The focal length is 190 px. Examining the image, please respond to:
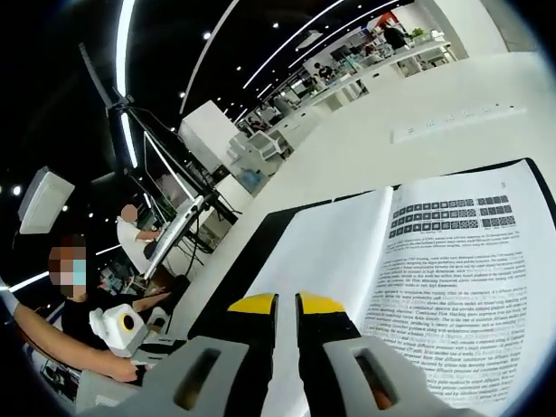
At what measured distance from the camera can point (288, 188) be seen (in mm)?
472

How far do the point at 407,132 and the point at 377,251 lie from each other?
26.2 centimetres

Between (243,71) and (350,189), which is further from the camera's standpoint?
(243,71)

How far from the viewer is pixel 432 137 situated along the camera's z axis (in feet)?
0.686

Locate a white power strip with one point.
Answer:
[447, 120]

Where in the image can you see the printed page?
(457,262)

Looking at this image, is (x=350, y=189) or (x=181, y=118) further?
(x=181, y=118)

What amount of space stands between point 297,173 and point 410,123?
31.8 centimetres

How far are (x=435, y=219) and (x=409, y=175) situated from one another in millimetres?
102

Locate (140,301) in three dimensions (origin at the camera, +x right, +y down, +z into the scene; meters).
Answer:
(-0.995, 0.661, 0.987)

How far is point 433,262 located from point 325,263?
0.372 feet

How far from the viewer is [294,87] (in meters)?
4.811

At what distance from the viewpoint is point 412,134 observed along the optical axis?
0.255 metres

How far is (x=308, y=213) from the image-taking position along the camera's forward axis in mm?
313

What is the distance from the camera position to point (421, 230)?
126 millimetres

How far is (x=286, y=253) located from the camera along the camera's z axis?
0.270 metres

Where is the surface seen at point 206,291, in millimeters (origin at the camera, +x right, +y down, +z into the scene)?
(-155, 178, 364)

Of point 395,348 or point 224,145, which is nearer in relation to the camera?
point 395,348

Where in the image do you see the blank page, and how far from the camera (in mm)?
(321, 252), 214 mm

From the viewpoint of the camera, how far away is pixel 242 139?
144.95 inches
